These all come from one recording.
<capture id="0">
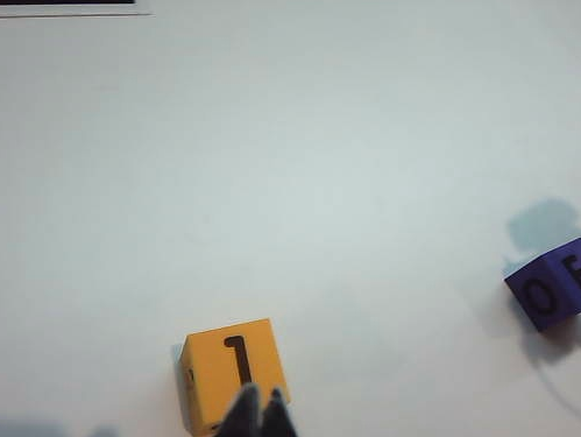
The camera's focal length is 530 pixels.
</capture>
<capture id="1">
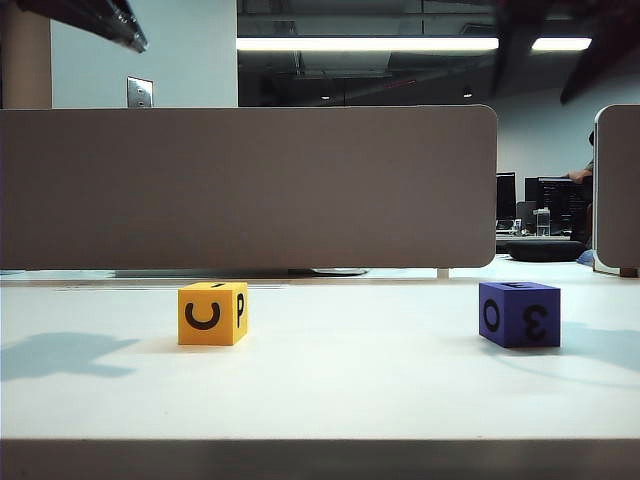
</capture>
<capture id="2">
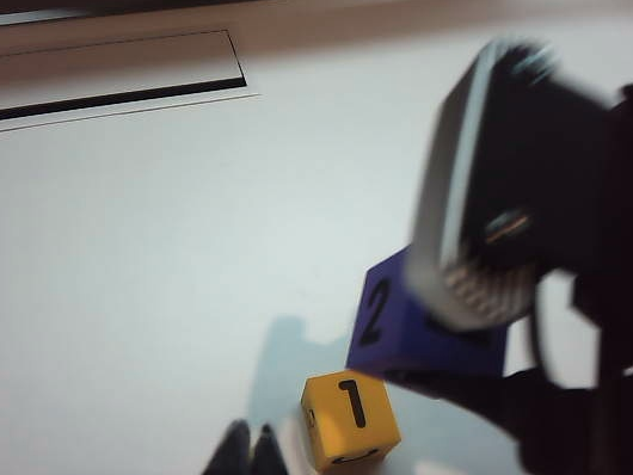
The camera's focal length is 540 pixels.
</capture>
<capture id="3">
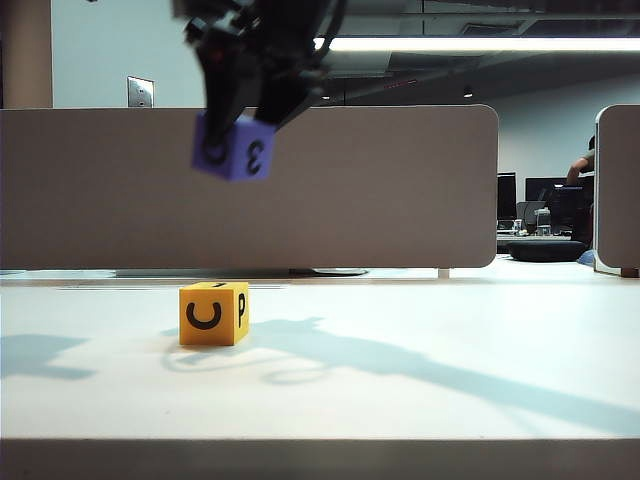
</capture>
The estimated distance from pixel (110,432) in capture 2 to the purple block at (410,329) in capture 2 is 255 millimeters.
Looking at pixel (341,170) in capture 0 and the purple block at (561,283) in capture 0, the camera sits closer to the purple block at (561,283) in capture 0.
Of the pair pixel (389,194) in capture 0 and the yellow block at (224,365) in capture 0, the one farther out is pixel (389,194) in capture 0.
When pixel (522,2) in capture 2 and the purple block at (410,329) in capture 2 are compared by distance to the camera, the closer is the purple block at (410,329) in capture 2.
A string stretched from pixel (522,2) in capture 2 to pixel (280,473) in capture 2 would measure 780 millimeters.
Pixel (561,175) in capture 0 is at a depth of 547 millimeters.
